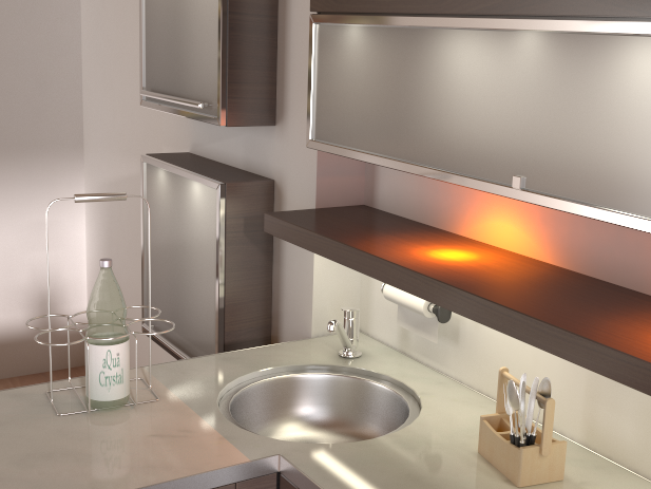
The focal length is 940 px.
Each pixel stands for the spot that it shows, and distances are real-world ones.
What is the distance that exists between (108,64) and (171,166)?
155 cm

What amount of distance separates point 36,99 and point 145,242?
1.67 meters

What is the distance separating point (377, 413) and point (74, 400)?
69cm

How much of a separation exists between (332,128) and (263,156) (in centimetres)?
66

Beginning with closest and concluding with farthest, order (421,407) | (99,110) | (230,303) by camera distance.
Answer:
1. (421,407)
2. (230,303)
3. (99,110)

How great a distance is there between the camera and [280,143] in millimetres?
2570

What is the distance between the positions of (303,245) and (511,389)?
69cm

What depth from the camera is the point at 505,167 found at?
5.14ft

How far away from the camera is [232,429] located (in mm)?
1937

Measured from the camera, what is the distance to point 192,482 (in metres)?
1.74

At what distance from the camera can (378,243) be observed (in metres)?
2.06

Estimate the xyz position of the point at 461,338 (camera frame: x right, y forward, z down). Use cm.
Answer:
(32, 220, 22)

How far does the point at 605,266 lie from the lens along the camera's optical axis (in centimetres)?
180

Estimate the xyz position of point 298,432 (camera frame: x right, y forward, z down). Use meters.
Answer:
(-0.07, 2.28, 0.45)

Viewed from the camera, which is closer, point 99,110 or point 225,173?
point 225,173

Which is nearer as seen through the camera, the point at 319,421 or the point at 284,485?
the point at 284,485

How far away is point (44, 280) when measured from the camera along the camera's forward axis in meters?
4.61

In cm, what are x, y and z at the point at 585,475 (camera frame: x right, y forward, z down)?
(49, 177, 44)

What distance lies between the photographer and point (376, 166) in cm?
244

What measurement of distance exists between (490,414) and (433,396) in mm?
300

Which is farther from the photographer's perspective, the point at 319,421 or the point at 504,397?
the point at 319,421

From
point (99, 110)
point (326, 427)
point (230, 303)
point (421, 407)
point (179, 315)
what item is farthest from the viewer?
point (99, 110)

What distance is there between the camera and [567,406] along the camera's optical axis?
1924 millimetres
